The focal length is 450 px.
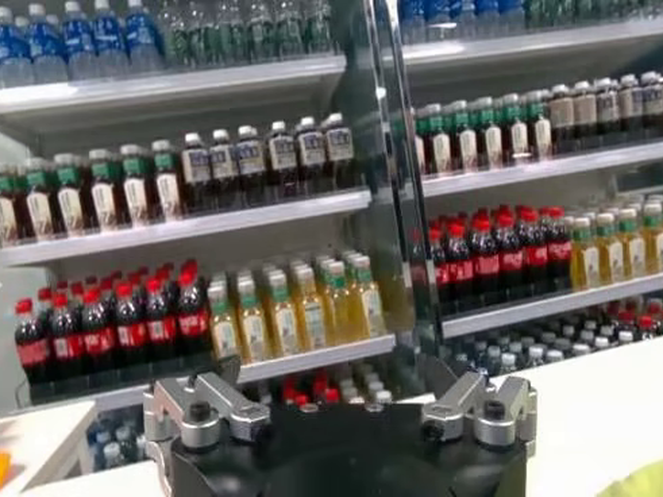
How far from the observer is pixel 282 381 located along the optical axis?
118.4cm

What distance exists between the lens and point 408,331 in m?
1.04

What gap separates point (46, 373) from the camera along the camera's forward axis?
3.135ft

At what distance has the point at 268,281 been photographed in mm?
1090

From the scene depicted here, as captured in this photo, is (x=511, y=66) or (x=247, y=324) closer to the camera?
(x=247, y=324)

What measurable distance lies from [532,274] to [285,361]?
2.278ft

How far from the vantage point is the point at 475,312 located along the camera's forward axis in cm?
115.9

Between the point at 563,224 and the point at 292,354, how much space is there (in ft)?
2.65

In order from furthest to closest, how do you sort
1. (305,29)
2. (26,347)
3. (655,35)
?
(655,35), (305,29), (26,347)

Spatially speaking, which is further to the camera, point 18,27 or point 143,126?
point 143,126

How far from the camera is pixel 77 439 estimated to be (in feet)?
2.16

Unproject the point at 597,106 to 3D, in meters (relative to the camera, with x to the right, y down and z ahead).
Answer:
(0.732, -0.392, 1.270)

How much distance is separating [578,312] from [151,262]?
135.2 centimetres

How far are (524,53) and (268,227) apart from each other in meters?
0.86

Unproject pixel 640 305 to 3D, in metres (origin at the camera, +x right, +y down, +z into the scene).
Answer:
(1.009, 0.188, 1.503)

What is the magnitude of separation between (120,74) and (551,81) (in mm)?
1316

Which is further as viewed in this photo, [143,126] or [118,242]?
[143,126]

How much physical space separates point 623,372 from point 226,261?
3.382 ft

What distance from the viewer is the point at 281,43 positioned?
3.603 feet

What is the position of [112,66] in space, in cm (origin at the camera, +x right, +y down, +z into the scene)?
(-51.1, -42.3, 101.0)

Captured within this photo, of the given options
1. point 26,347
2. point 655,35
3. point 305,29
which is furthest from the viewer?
point 655,35

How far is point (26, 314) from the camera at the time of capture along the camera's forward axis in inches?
37.74

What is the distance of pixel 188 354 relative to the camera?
1035mm
